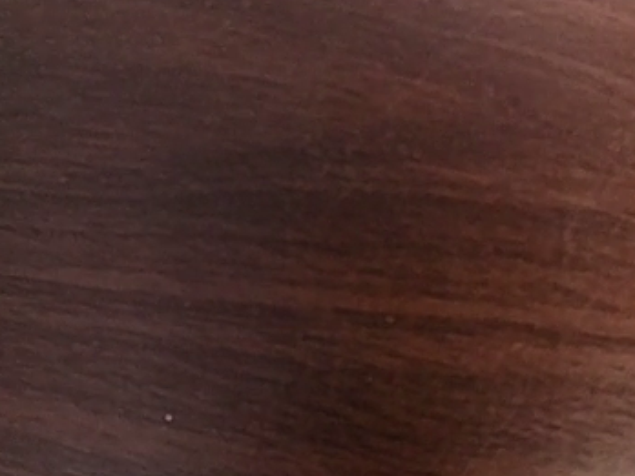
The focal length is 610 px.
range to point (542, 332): 9 cm
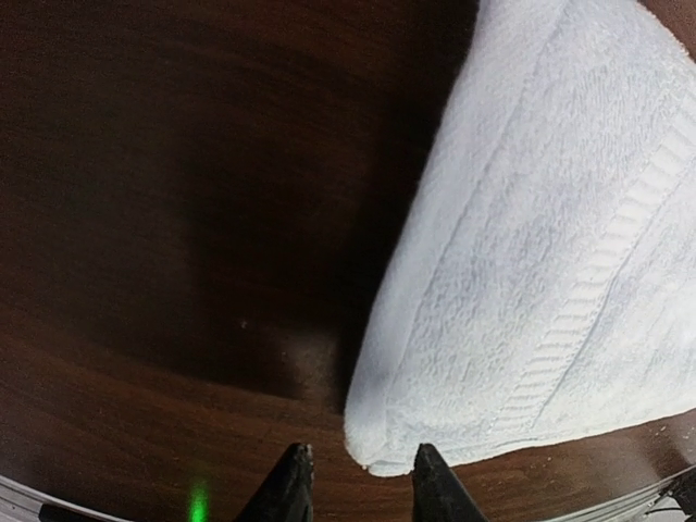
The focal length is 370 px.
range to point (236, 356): 10 cm
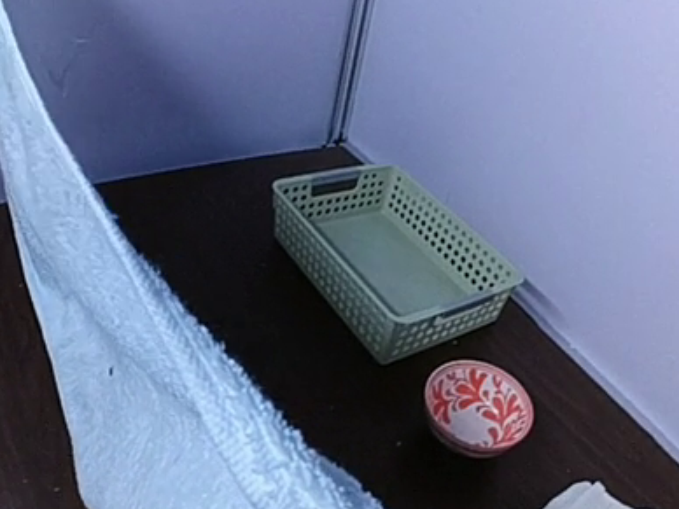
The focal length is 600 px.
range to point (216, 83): 96 cm
